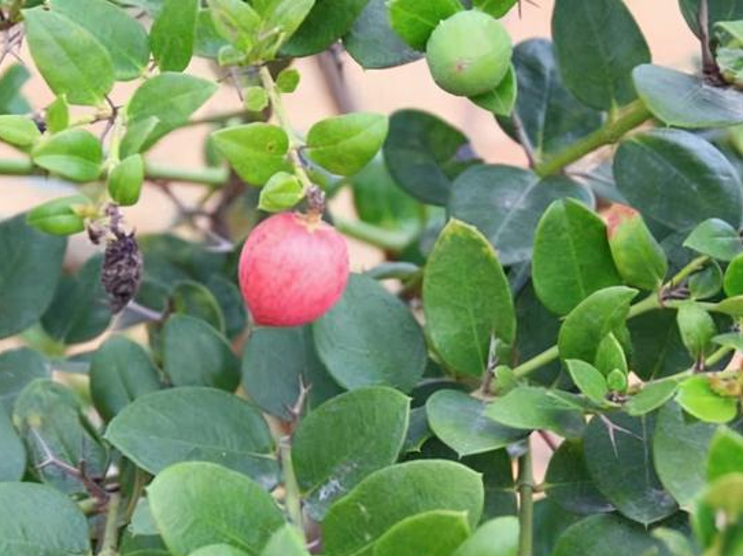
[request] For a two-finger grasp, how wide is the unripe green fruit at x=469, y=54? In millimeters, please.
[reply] 23 millimeters
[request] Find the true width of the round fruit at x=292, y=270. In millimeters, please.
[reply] 29 millimeters
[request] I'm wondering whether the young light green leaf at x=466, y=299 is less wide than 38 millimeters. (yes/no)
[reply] Yes
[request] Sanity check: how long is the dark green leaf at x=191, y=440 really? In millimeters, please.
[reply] 46 millimeters
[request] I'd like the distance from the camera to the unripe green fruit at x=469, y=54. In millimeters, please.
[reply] 546 millimeters
